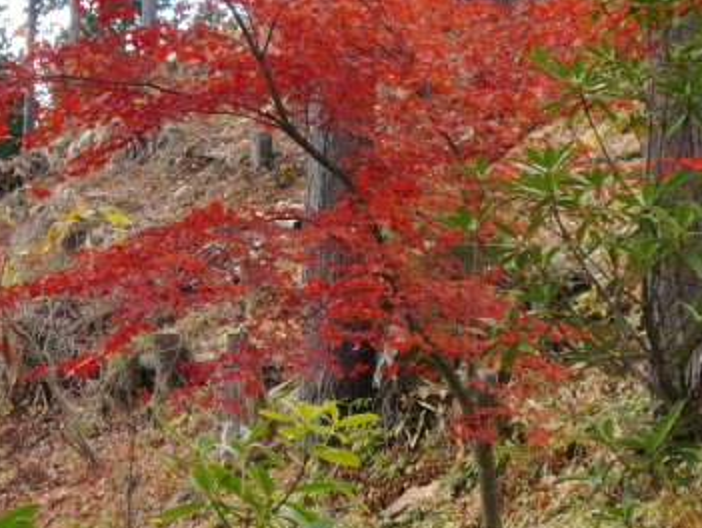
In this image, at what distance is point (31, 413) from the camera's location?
8.70 metres

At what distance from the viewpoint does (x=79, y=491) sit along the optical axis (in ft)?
23.6

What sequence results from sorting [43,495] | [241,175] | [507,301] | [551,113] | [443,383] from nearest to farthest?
[551,113]
[507,301]
[443,383]
[43,495]
[241,175]

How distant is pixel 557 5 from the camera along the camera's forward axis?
4.01m

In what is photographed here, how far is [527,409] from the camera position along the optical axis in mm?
5005

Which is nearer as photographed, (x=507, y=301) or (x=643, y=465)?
(x=643, y=465)

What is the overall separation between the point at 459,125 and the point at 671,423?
6.71 feet

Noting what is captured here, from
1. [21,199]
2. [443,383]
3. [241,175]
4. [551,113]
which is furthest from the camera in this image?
[21,199]

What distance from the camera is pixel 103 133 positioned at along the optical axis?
1255cm

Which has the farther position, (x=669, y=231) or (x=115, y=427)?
(x=115, y=427)

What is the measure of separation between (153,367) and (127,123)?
185 inches

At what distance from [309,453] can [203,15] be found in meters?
3.13

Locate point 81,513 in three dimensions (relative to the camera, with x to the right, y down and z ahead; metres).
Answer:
(-1.93, 1.77, 6.82)

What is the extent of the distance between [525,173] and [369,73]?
4.00ft

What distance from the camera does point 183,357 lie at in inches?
305

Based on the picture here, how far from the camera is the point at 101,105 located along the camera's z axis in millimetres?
3477

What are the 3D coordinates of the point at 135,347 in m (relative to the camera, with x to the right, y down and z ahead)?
(-1.69, 0.65, 7.45)

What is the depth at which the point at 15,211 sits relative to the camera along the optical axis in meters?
12.9

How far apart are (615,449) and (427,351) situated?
1.14 m

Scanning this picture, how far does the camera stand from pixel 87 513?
22.2 ft

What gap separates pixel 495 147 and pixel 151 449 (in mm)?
4194

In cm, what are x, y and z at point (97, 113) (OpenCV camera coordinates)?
(-94, -56, 350)

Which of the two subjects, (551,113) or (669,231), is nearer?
(669,231)
